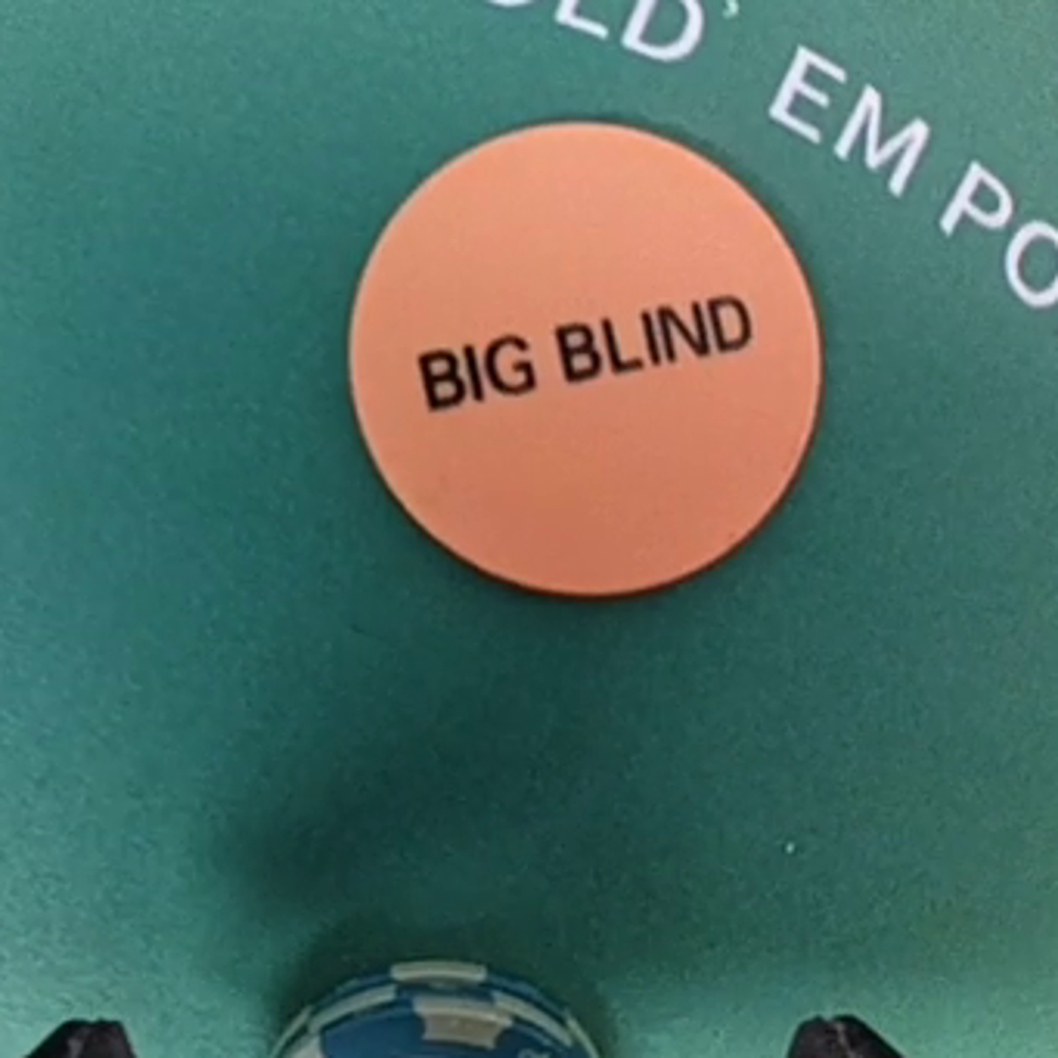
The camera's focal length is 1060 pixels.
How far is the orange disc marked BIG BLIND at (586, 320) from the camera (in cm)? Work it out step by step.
Physical size ≈ 5.0 cm
Edge pixels: (586, 125), (586, 594)
Size in pixels = 594 - 125 = 469 px
Depth = focal length · physical size / size in pixels = 1060 · 5.0 / 469 = 11.3 cm
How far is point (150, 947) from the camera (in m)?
0.108
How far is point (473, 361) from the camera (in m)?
0.106
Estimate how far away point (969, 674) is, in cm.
10.9
